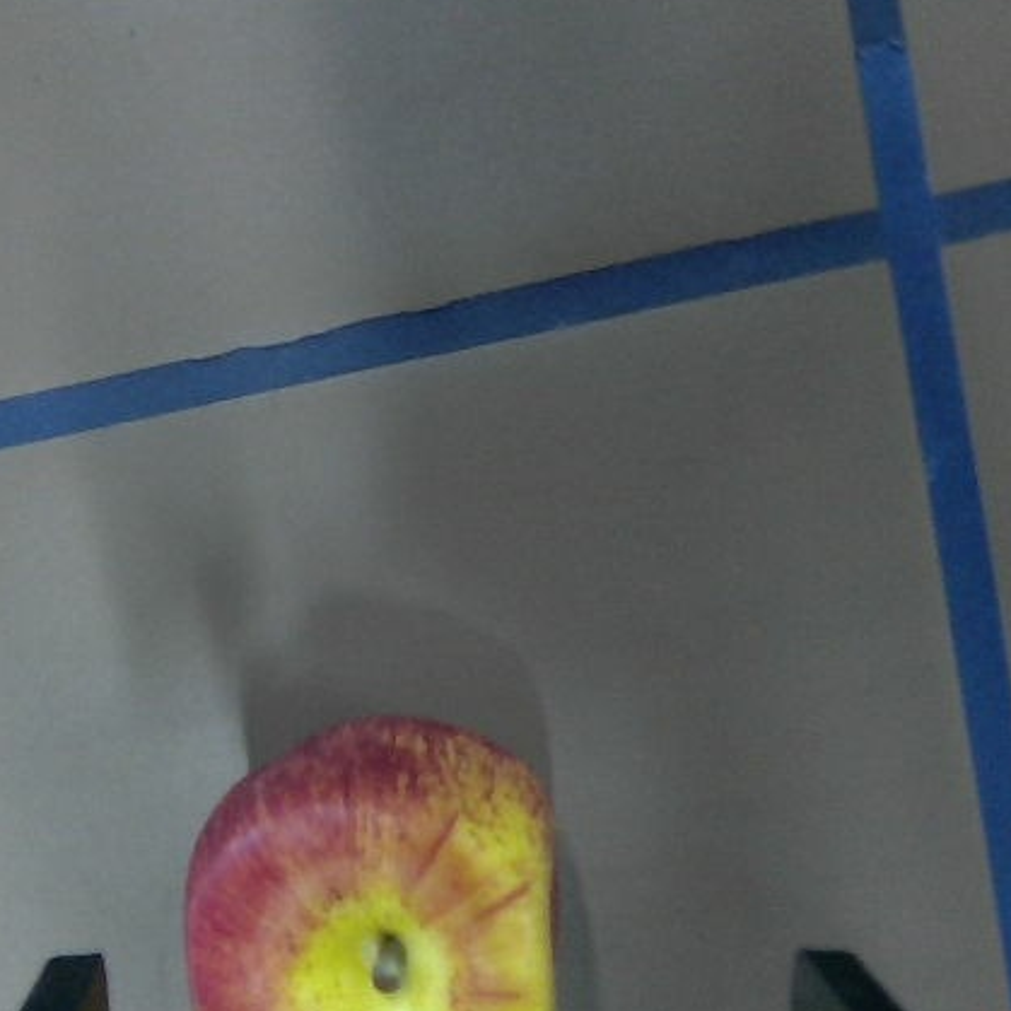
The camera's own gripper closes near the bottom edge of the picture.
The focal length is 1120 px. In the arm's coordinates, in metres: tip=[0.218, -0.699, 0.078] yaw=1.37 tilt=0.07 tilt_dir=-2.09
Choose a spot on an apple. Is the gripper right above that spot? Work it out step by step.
Apple: at (370, 889)
Where the gripper would land: (452, 902)
Error right in the picture ≈ -0.014 m
Error up in the picture ≈ 0.002 m
Picture right, in the arm's axes = (cos(yaw), sin(yaw)) = (cos(1.37), sin(1.37)) = (0.199, 0.980)
Picture up, in the arm's axes = (-sin(yaw), cos(yaw)) = (-0.980, 0.199)
Move = error right × picture right + error up × picture up = -0.014 × (0.199, 0.980) + 0.002 × (-0.980, 0.199) = (-0.005, -0.013) m
New position = tip + move = (0.218, -0.699) + (-0.005, -0.013) = (0.213, -0.712) m
Length of the move = √((-0.005)² + (-0.013)²) = 0.014 m
Lined up (within 0.02 m)? 0.014 < 0.02, so yes
